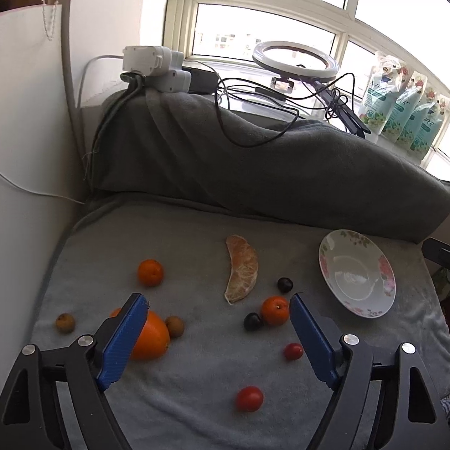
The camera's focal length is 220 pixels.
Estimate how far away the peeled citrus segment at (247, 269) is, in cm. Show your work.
Physical size ≈ 3.9 cm
Edges: (230, 269), (257, 269)
Apparent size = 257 - 230 = 27 px
Distance = focal length * physical size / apparent size = 220 * 3.9 / 27 = 31.8 cm
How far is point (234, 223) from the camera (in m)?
0.395
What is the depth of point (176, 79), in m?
0.250
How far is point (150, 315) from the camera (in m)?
0.224
